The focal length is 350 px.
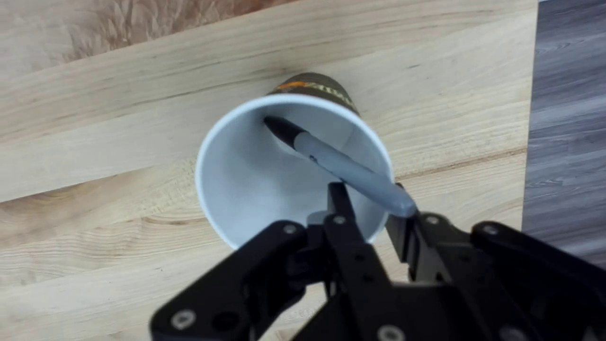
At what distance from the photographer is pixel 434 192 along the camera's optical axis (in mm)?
292

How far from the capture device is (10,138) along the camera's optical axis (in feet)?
0.835

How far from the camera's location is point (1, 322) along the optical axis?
34.5 centimetres

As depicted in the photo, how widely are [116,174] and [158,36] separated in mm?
114

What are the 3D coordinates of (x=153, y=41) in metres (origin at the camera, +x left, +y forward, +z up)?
(0.099, 0.227, 0.085)

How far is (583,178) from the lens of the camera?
1.388 meters

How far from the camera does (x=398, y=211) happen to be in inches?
5.50

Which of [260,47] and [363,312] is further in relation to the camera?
[260,47]

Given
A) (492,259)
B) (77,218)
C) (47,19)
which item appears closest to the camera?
(492,259)

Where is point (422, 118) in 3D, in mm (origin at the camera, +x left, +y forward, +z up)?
(-88, 260, 40)

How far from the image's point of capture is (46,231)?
296mm

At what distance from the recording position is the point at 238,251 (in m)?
0.107

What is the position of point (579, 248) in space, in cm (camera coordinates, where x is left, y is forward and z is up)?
(-126.3, 159.8, -35.5)

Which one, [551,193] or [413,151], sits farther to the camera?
[551,193]

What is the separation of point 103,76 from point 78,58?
1.8 centimetres

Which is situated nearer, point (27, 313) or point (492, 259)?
point (492, 259)

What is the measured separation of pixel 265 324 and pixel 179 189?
0.657 ft

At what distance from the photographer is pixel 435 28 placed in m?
0.229

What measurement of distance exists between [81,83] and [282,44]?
14.0cm

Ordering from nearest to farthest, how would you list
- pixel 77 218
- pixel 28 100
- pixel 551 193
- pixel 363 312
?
1. pixel 363 312
2. pixel 28 100
3. pixel 77 218
4. pixel 551 193

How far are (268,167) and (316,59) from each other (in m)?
0.080

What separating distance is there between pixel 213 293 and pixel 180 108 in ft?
0.620

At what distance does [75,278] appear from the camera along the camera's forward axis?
12.68 inches
